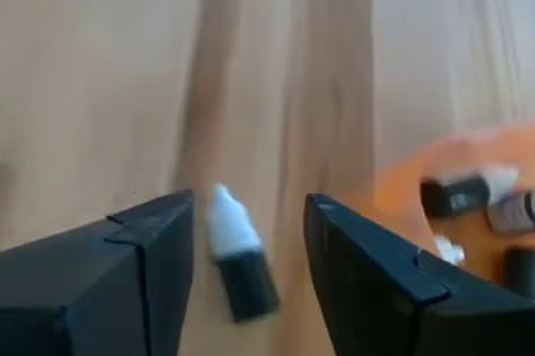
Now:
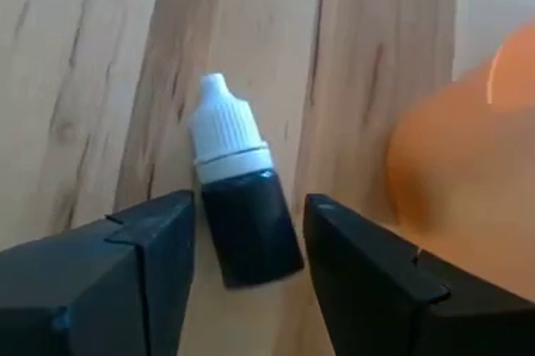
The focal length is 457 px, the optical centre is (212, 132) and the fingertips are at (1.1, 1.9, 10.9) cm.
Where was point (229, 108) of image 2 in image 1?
[230, 206]
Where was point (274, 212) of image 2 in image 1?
[262, 278]
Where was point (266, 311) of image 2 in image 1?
[256, 340]
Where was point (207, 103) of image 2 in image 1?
[216, 203]
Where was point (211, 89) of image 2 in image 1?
[218, 194]
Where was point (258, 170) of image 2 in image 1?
[250, 247]
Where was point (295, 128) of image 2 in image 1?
[270, 224]
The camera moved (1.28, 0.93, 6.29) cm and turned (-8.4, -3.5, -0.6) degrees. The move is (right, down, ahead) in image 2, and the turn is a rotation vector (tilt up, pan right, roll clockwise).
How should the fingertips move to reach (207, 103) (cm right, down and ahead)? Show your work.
Same point in image 1: (216, 203)
Lens distortion: small
Without the rotation = (216, 203) rotated by (8.4, 3.5, 0.6) degrees = (243, 136)
Shift in x = 243 - 207 = 36 px
Pixels from centre = 243 - 212 = 31 px
Depth = (focal length * move right - pixels from centre * move ahead) / shift = (457 * 1.28 - 31 * 6.29) / 36 = (584.96 - 194.99) / 36 = 389.97 / 36 = 10.8 cm
Right of the camera = (x - centre x) * depth / focal length = (207 - 212) * 10.8 / 457 = -0.1 cm
Down from the camera = (y - centre y) * depth / focal length = (103 - 132) * 10.8 / 457 = -0.7 cm
Offset = (right, down, depth) - fingertips = (-0.1, -0.7, 10.8) - (1.1, 1.9, 10.9) = (-1.2, -2.6, -0.1) cm
Would the fingertips close on that exact spot? no
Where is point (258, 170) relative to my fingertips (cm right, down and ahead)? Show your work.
Same point in image 1: (250, 247)
Lens distortion: small
Without the rotation = (250, 247) rotated by (8.4, 3.5, 0.6) degrees = (276, 179)
Shift in x = 276 - 258 = 18 px
Pixels from centre = 276 - 212 = 64 px
Depth = (focal length * move right - pixels from centre * move ahead) / shift = (457 * 1.28 - 64 * 6.29) / 18 = (584.96 - 402.56) / 18 = 182.4 / 18 = 10.1 cm
Right of the camera = (x - centre x) * depth / focal length = (258 - 212) * 10.1 / 457 = 1.0 cm
Down from the camera = (y - centre y) * depth / focal length = (170 - 132) * 10.1 / 457 = 0.8 cm
Offset = (right, down, depth) - fingertips = (1.0, 0.8, 10.1) - (1.1, 1.9, 10.9) = (-0.1, -1.1, -0.8) cm
Would the fingertips close on that exact spot? maybe
